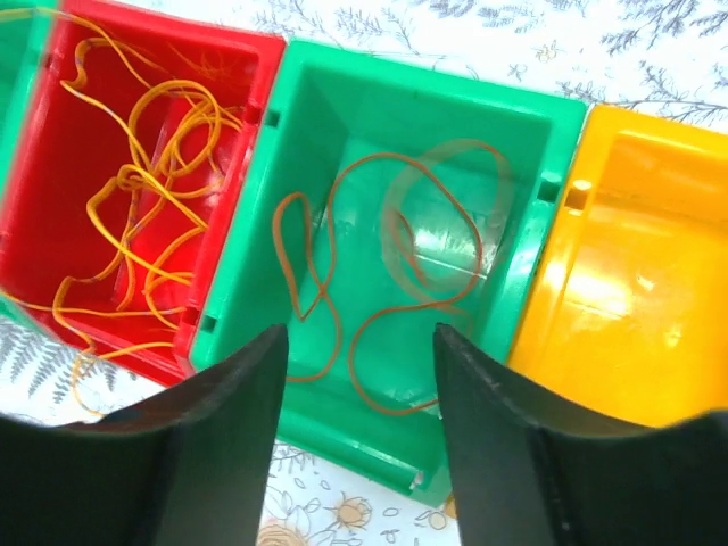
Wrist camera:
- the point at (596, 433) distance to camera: 2.4 inches.
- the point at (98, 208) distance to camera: 9.9 inches.
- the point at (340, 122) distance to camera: 9.0 inches.
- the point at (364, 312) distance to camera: 9.8 inches.
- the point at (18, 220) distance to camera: 8.4 inches.
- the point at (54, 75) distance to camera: 8.3 inches.
